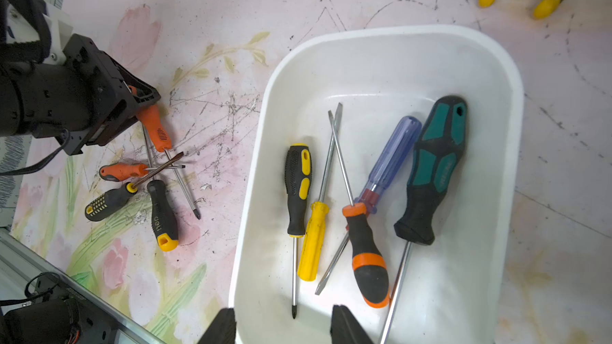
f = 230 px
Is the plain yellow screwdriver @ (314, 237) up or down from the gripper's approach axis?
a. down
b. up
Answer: a
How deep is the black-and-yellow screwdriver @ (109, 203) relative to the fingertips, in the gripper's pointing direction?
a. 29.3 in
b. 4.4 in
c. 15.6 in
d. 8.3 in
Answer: d
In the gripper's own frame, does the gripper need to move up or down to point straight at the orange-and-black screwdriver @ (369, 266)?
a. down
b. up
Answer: a
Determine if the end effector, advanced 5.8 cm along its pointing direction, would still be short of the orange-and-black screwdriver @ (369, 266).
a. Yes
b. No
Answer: a
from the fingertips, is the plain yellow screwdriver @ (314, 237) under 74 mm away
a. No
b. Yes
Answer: a
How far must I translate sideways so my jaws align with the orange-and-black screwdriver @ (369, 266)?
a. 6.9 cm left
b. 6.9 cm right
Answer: b
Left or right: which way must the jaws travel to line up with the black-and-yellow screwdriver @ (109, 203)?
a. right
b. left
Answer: b
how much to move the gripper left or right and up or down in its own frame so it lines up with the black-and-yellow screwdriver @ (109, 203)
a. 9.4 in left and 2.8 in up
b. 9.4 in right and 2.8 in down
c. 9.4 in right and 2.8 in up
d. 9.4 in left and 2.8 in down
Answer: d
